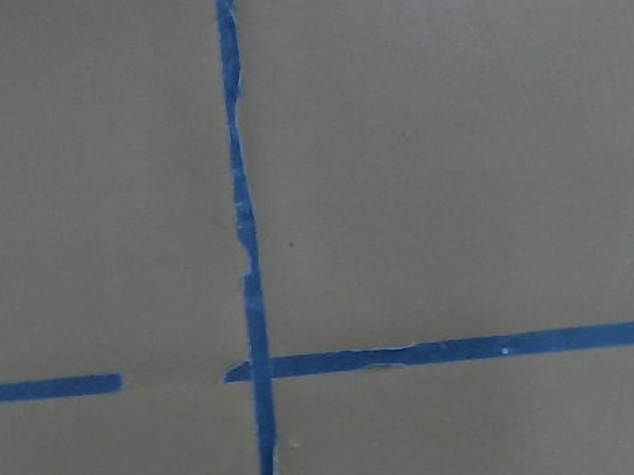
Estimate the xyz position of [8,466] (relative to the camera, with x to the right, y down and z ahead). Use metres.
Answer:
(-0.160, 0.119, 0.330)

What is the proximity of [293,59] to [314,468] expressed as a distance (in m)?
0.196

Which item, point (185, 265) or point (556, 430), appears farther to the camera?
point (185, 265)

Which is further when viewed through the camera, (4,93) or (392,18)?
(4,93)

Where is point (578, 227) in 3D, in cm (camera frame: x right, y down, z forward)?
(11.6, -0.5, 27.8)

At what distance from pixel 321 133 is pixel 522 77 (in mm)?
95

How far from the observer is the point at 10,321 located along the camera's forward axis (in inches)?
13.11

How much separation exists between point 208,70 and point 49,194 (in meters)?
0.106

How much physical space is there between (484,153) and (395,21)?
0.076 m

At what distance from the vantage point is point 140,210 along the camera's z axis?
0.320 meters

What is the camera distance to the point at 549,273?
0.280 m

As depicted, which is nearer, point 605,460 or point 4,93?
point 605,460

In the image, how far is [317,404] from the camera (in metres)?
0.299

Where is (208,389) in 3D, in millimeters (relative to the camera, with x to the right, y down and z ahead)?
(-53, 74, 310)

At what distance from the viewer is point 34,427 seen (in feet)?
1.076

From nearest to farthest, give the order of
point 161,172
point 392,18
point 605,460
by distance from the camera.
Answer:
point 605,460 → point 392,18 → point 161,172

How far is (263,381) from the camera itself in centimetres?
30.4

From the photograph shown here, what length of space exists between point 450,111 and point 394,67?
3.4 cm

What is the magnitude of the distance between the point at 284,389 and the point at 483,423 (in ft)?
0.303

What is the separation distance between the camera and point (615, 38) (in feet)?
0.909

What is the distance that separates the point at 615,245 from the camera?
27.5 centimetres

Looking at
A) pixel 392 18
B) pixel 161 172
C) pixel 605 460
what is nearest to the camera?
pixel 605 460

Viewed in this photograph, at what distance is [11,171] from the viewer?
1.102 ft
